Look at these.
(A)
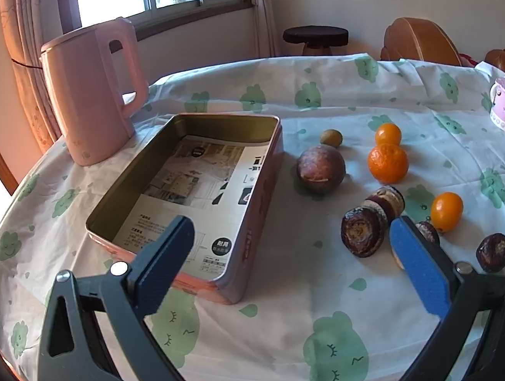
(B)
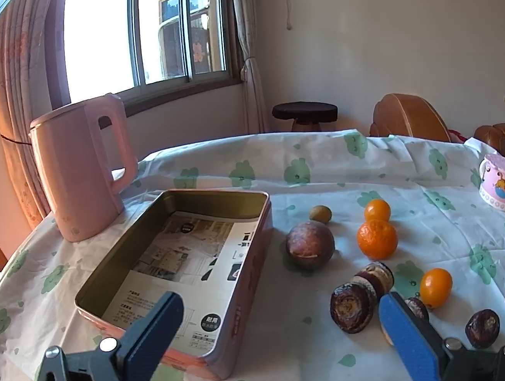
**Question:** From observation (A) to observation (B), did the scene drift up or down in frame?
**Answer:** down

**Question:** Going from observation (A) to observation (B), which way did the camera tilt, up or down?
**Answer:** up

